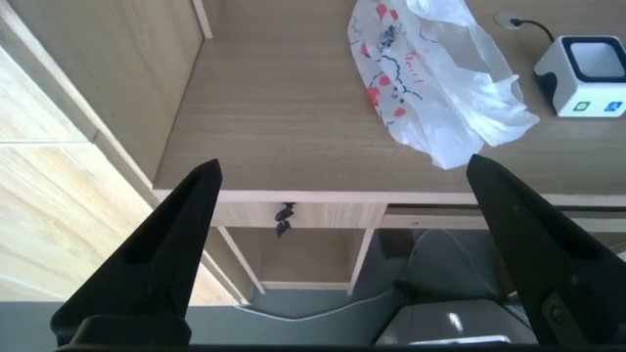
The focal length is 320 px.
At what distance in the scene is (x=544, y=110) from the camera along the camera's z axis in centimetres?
48.5

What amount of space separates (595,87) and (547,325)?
1.659ft

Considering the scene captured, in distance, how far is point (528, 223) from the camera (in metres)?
0.093

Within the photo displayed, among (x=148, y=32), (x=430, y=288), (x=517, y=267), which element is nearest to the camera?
(x=517, y=267)

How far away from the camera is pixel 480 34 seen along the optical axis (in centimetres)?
52.7

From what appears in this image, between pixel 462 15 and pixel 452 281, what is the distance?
2.575ft

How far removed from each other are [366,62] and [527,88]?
26.2 centimetres

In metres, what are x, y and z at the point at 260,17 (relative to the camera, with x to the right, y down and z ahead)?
(-0.093, -0.319, 0.620)

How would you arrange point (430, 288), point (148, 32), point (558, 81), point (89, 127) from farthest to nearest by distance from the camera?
1. point (430, 288)
2. point (558, 81)
3. point (148, 32)
4. point (89, 127)

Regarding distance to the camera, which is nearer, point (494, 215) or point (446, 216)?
point (494, 215)

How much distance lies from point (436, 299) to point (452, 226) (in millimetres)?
565

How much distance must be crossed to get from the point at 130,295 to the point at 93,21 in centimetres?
33.2

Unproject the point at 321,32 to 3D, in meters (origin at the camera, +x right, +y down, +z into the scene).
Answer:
(0.022, -0.275, 0.591)

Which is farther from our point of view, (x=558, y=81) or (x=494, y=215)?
(x=558, y=81)

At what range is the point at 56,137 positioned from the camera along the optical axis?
1.011ft

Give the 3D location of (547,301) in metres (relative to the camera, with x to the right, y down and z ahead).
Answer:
(0.062, 0.031, 0.085)

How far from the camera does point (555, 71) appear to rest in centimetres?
47.5

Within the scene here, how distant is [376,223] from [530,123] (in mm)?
251

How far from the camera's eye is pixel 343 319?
3.183 ft

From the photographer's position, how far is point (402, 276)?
40.69 inches

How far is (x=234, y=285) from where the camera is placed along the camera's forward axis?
826 millimetres

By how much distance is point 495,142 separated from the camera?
0.388 m
